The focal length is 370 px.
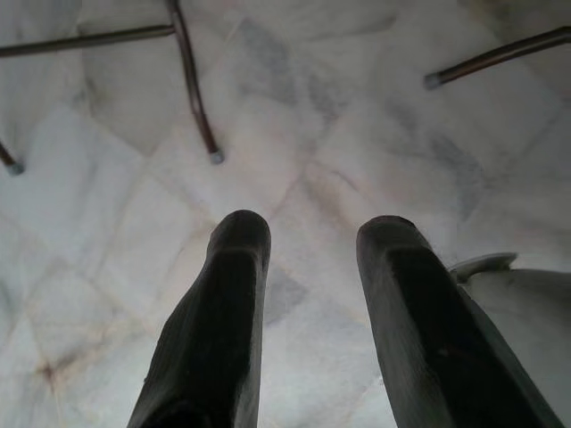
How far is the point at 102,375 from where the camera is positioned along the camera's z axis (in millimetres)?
666

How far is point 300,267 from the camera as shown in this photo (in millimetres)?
605

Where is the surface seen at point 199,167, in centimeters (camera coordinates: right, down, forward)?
(-15.6, -8.1, 63.6)

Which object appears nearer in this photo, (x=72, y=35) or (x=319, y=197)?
(x=319, y=197)

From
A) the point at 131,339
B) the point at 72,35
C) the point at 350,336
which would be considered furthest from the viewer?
the point at 72,35

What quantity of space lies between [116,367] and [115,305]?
0.113m

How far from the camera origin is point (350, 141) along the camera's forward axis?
0.595 m

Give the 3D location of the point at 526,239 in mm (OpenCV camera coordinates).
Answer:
(357, 39, 544)

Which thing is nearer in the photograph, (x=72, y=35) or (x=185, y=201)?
(x=185, y=201)

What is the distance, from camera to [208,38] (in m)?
0.639

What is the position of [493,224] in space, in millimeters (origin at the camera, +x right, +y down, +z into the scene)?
(313, 17, 554)

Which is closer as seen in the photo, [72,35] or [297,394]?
[297,394]

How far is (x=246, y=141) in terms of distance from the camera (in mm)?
622

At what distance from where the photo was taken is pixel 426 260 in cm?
7.3

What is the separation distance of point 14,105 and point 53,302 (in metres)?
0.433

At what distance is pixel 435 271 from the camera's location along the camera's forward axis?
0.230 ft

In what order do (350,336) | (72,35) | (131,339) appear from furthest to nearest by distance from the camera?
(72,35)
(131,339)
(350,336)

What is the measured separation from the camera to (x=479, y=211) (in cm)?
55.8

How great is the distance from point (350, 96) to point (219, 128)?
0.228 metres

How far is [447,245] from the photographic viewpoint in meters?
0.566

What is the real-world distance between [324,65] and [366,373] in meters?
0.504

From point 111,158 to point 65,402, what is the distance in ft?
1.534

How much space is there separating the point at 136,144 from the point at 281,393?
1.669ft
